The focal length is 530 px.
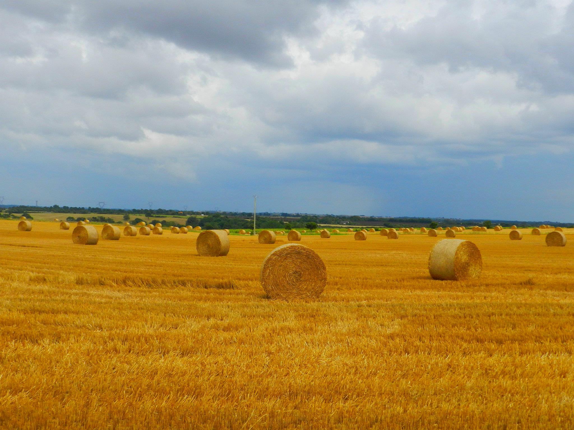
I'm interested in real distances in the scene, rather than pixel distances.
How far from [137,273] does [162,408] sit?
11689mm

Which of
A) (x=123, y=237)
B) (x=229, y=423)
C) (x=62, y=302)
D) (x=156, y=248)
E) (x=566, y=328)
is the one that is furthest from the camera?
(x=123, y=237)

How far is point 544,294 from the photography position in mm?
12516

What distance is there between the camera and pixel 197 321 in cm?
816

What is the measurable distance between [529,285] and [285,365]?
10738mm

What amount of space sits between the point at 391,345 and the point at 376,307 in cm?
311

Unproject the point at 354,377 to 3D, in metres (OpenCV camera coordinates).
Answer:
(0.71, 1.70, 5.50)

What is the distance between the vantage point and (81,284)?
14102 mm

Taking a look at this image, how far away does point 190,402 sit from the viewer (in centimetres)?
470

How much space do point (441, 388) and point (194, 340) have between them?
10.5 feet

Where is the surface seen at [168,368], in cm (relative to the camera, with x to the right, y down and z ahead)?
(-127, 164, 563)

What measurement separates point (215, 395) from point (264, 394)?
468mm

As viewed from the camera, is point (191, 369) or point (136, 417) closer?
point (136, 417)

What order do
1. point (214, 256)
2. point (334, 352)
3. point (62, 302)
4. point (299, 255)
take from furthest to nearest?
point (214, 256), point (299, 255), point (62, 302), point (334, 352)

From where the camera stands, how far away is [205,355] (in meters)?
6.21

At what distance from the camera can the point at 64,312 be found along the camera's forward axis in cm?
863

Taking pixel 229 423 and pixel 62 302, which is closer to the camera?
pixel 229 423

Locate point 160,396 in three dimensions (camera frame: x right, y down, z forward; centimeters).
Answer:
(-117, 168, 487)

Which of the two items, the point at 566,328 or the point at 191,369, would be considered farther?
the point at 566,328

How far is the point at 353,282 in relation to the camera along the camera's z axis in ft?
49.2

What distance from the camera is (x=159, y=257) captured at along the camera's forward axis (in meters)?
23.4

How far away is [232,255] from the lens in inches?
1022

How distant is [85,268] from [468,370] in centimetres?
1426
